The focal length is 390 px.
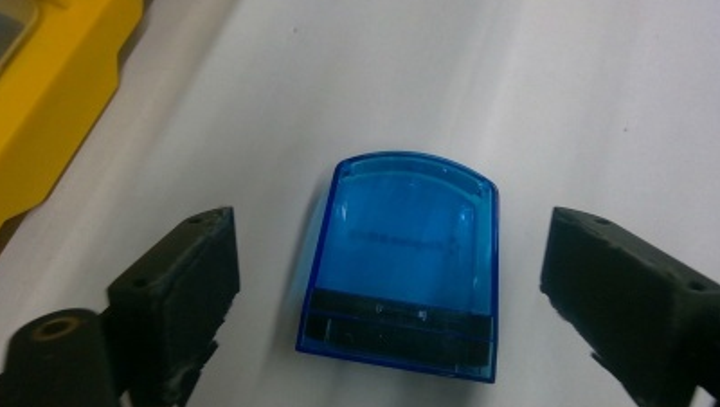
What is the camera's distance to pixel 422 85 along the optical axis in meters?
0.145

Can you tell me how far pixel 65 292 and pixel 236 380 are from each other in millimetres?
63

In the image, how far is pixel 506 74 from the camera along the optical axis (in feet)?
0.482

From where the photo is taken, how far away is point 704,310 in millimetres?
61

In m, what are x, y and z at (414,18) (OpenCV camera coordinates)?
(0.022, -0.073, 0.154)

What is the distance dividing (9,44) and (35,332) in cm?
10.5

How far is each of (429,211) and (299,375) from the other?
6.3 cm

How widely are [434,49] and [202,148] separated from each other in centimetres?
9.4

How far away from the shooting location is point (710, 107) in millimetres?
143

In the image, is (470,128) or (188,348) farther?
(470,128)

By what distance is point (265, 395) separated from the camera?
0.115 meters

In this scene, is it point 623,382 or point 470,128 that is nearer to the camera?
point 623,382

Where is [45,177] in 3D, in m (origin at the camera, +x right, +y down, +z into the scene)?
(-0.104, -0.009, 0.127)

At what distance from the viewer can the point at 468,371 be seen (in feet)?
0.319

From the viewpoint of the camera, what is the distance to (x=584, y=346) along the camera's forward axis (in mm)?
120

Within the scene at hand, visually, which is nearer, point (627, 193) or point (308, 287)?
point (308, 287)

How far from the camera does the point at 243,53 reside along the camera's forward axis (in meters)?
0.150
